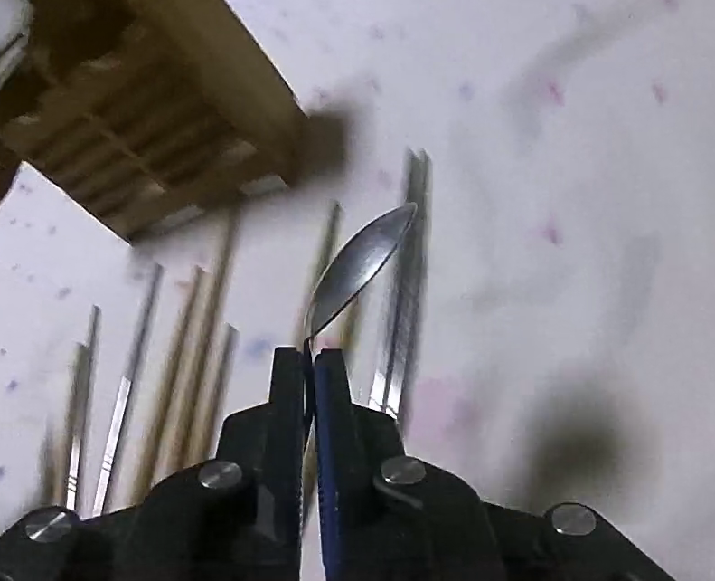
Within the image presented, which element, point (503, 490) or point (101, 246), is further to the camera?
point (101, 246)

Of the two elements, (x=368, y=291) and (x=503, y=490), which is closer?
(x=503, y=490)

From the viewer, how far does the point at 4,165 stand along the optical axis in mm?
1214

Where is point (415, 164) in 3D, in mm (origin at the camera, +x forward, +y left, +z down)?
(258, -28, -59)

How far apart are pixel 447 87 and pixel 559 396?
177 millimetres

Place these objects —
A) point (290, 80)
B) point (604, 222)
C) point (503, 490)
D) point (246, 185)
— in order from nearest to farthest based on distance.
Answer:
point (503, 490) < point (604, 222) < point (246, 185) < point (290, 80)

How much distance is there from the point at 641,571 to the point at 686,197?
154mm

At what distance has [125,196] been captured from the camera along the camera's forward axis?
32.5 cm

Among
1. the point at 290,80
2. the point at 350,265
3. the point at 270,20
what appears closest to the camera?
the point at 350,265

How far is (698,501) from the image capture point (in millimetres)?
127

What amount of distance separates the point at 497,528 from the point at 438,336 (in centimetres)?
12.8

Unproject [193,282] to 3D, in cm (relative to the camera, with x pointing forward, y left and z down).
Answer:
(29.8, 9.0, -0.3)

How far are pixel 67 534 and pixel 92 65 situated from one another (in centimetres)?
25.1

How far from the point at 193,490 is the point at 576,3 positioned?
0.959ft

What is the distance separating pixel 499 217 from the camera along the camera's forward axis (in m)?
0.216

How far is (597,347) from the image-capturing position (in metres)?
0.169

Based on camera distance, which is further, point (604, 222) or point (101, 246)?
point (101, 246)

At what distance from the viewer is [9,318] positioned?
1.325ft

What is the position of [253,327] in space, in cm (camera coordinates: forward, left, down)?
(25.5, 4.8, 1.7)

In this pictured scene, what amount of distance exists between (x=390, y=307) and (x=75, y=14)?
0.838 ft

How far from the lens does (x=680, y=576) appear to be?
0.119 m

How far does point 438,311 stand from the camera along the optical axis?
0.686ft

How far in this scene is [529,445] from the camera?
16.4 cm
